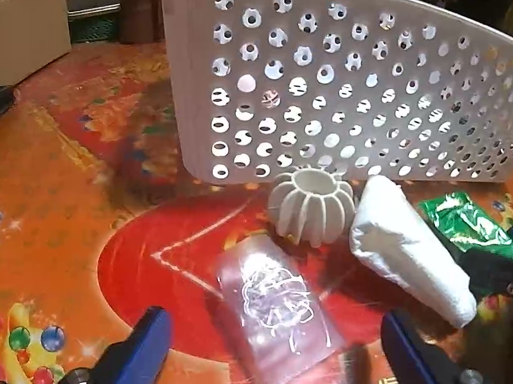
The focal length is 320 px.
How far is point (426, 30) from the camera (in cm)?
11.7
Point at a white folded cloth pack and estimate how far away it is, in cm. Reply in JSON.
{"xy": [410, 249], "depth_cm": 12.7}
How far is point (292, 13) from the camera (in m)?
0.111
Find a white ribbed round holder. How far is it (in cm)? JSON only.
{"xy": [313, 208], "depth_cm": 14.4}
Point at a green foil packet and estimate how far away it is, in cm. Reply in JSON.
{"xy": [468, 223], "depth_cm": 16.5}
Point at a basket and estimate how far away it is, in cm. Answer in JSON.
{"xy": [337, 92], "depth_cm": 14.3}
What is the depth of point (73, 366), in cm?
10.9
